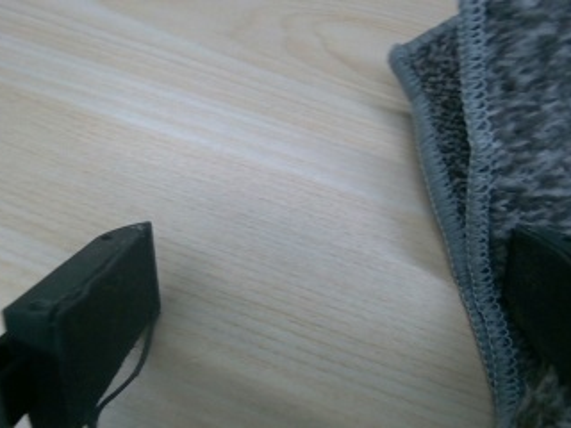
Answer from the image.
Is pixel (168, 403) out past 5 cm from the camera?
Yes
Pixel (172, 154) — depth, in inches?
Maybe 4.8 in.
